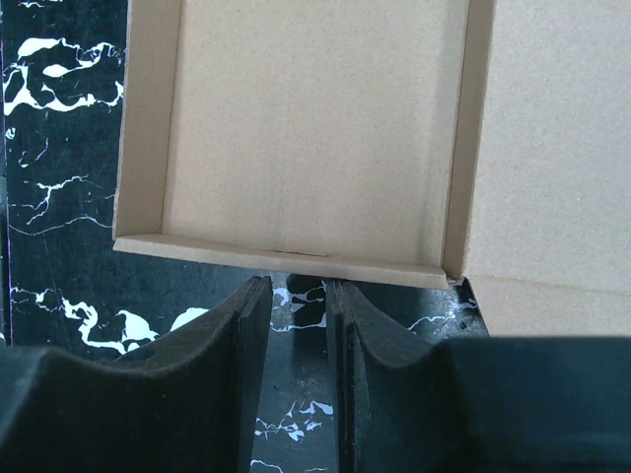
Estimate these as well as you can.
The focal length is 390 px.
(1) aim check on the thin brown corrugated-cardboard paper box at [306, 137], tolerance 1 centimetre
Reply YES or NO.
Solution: NO
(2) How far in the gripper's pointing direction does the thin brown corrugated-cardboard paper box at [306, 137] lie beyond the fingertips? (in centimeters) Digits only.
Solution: 5.9
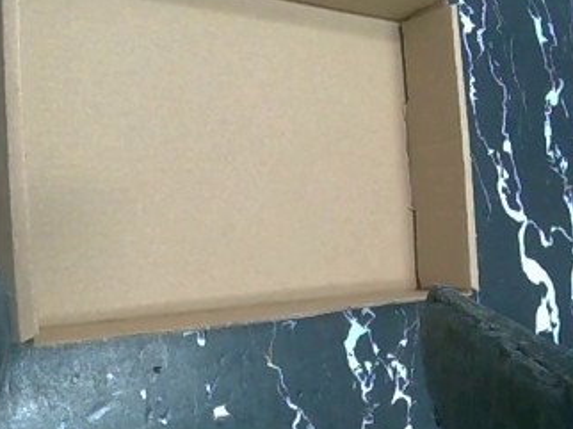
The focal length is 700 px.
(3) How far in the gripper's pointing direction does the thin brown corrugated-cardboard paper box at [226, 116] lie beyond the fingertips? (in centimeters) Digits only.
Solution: 12.5
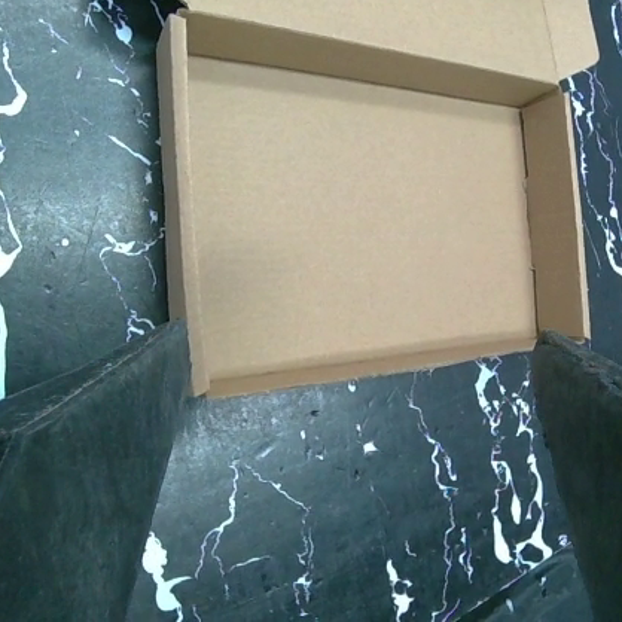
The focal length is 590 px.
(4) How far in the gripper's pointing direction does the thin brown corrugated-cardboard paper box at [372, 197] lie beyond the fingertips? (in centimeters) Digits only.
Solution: 11.6
